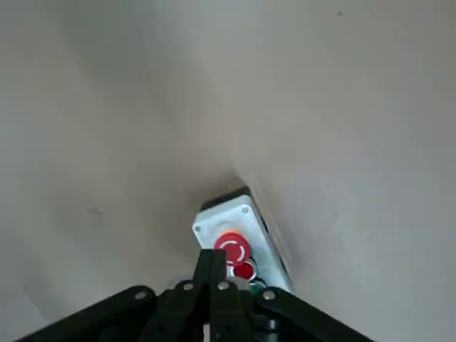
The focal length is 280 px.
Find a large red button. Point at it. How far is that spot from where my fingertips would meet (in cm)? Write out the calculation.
Where the fingertips would meet: at (214, 264), depth ≈ 15.6 cm
Large red button: at (238, 249), depth ≈ 29.6 cm
Forward = object depth - fingertip depth = 29.6 - 15.6 = 14.0 cm
Right of the fingertips ≈ 1.8 cm
Down from the fingertips ≈ 2.9 cm
Total distance = √(forward² + right² + down²) = √(14.0² + 1.8² + 2.9²) = 14.4 cm
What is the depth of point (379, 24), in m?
0.304
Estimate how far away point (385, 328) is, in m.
0.412
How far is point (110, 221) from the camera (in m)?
0.390
